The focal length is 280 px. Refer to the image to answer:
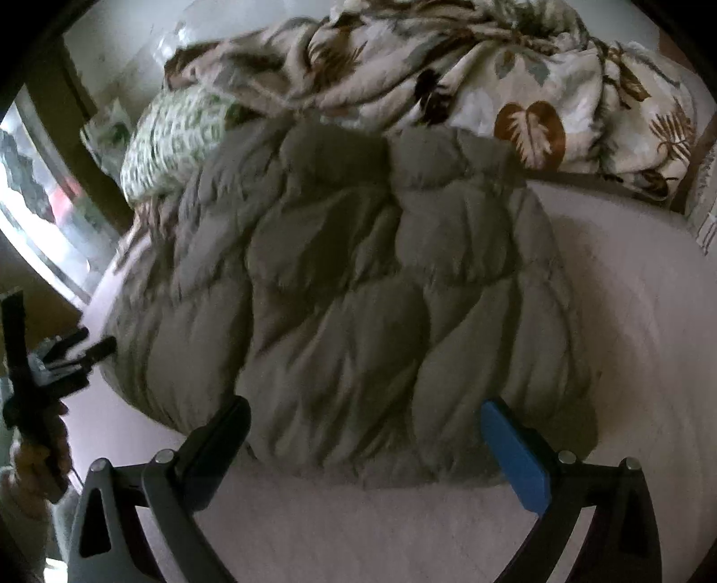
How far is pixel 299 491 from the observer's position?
0.586ft

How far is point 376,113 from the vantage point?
32.4cm

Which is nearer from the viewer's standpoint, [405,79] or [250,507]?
[250,507]

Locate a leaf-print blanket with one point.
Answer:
[516, 76]

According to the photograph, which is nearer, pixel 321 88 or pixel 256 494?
pixel 256 494

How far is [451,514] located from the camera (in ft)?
0.50

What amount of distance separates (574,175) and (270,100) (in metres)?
0.53

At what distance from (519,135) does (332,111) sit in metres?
0.28

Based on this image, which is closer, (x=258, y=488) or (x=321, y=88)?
(x=258, y=488)

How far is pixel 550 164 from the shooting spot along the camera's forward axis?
0.931ft

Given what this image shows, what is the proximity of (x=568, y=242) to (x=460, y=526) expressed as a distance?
0.33m

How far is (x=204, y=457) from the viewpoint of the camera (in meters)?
0.07

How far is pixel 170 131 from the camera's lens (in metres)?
0.39

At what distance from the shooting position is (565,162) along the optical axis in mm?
267

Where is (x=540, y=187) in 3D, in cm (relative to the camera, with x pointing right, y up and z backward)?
(27.5, 19.6, -32.6)

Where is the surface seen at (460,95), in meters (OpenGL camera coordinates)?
(0.141, 0.313, -0.283)

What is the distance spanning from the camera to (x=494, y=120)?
11.62 inches
